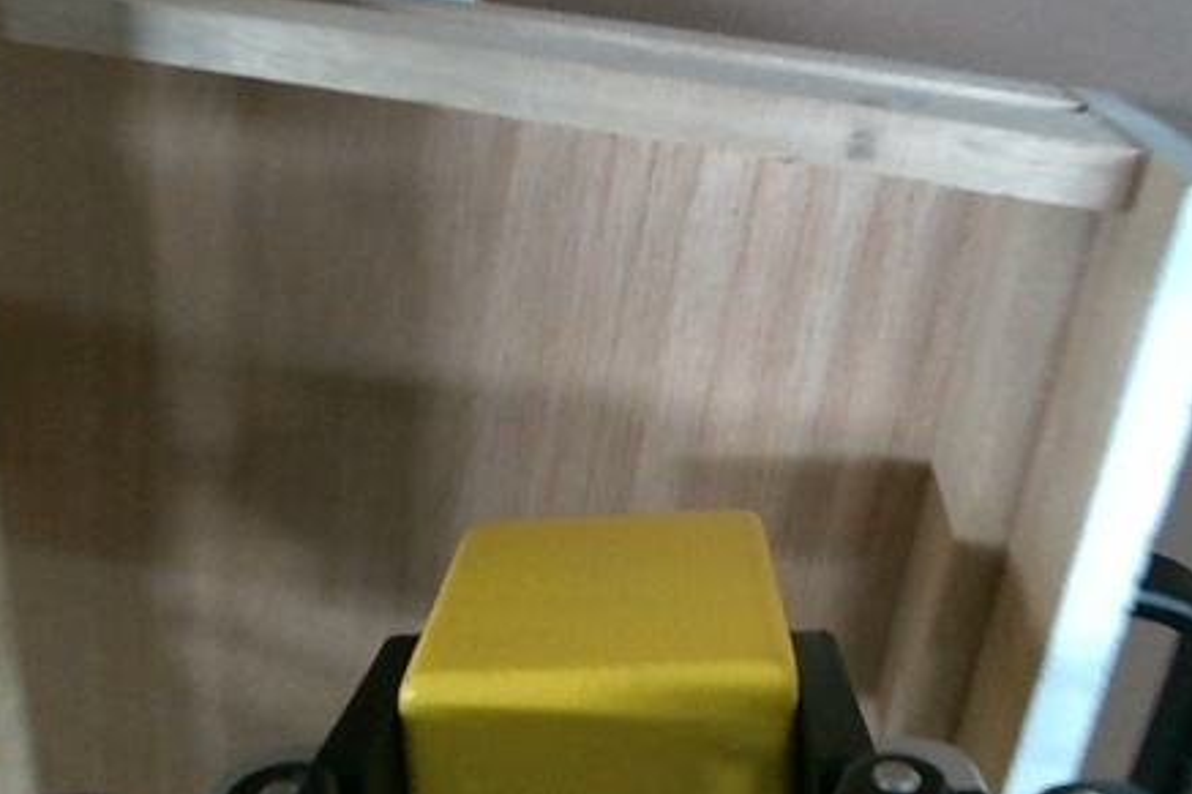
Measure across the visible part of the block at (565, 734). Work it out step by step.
Physical span ~ 4.7 cm
Edges: (408, 741), (790, 725)
Apparent span = sqrt((790 - 408)**2 + (741 - 725)**2) = 382 px
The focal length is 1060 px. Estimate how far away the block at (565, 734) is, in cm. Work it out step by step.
Distance from the camera = focal length * physical span / apparent span = 1060 * 4.7 / 382 = 13.0 cm
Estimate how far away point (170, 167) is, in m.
0.183
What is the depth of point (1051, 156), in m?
0.132
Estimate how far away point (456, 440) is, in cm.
20.2
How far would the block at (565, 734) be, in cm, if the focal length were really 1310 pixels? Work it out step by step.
Distance from the camera = focal length * physical span / apparent span = 1310 * 4.7 / 382 = 16.1 cm
